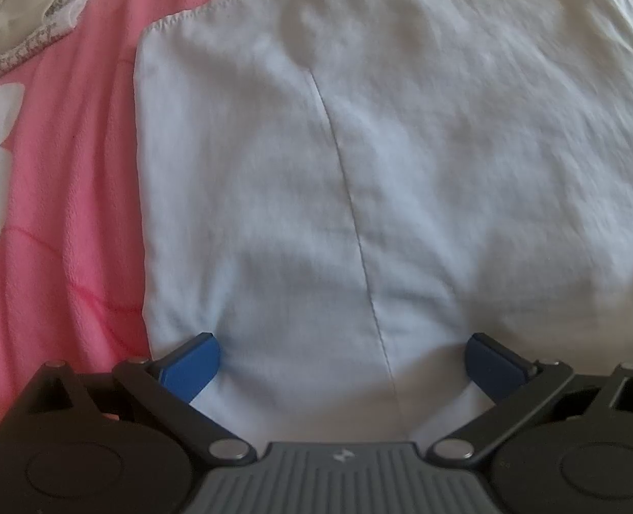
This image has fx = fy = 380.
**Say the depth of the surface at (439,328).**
Approx. 136 mm

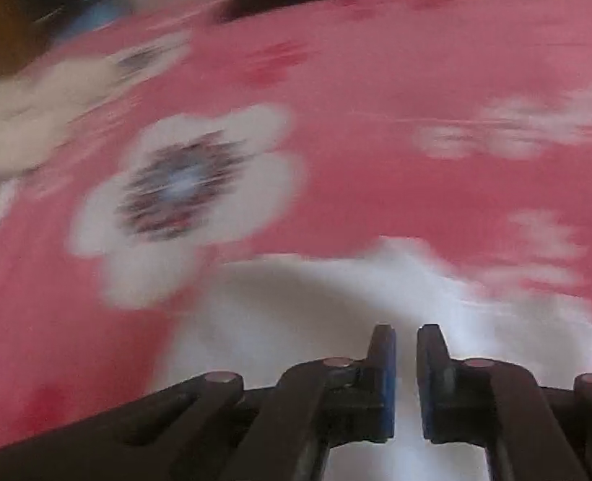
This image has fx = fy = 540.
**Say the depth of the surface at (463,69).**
Approx. 430 mm

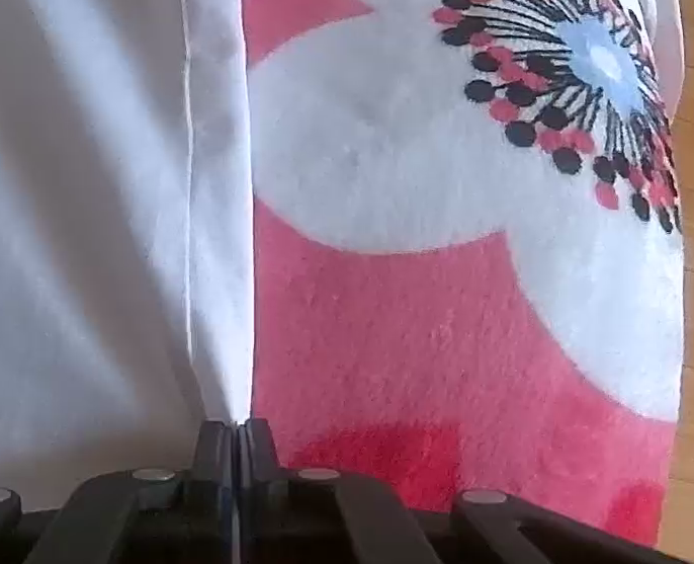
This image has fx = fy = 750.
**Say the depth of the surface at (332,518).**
Approx. 95 mm

